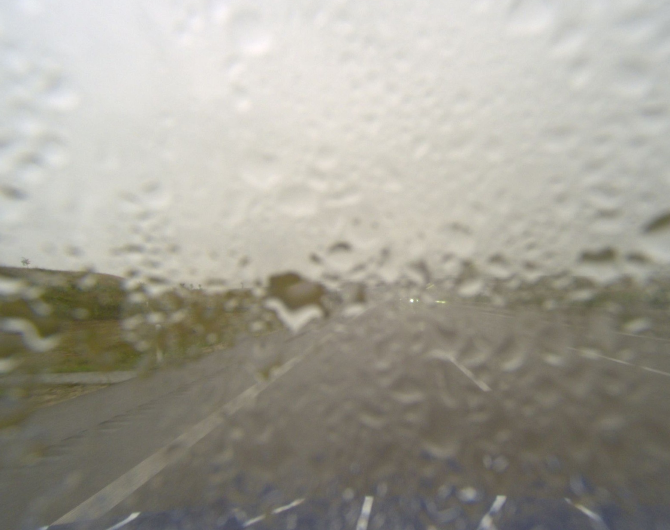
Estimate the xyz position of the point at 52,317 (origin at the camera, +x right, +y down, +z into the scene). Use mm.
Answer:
(-18302, 3556, 27282)

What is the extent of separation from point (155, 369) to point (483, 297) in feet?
120

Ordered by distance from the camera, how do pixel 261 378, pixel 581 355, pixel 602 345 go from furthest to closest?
pixel 602 345 → pixel 581 355 → pixel 261 378

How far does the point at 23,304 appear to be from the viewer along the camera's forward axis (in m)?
27.4

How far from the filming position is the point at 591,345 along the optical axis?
37.0 feet

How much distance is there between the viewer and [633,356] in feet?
29.1

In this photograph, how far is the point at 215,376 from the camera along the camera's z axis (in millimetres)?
8805

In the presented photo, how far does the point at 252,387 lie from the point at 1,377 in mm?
6697

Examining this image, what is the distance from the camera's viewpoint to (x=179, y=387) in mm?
7783

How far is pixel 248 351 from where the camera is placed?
41.8 feet

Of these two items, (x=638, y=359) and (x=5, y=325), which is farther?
(x=5, y=325)

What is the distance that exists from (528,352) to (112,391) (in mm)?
9867

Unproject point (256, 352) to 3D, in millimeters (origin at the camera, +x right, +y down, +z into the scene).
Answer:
(-2409, 2782, 12420)

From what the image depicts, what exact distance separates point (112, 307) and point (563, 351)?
3186 centimetres

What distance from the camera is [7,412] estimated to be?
682 cm

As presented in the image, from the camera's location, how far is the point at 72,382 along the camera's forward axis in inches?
345

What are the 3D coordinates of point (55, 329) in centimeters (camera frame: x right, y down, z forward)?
(-1613, 388, 2418)

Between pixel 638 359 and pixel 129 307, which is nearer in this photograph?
pixel 638 359

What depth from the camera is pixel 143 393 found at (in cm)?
742

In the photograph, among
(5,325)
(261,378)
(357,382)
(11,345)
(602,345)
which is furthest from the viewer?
(5,325)

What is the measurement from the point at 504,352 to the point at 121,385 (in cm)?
928

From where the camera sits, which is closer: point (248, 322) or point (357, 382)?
point (357, 382)

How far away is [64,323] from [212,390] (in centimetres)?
2533
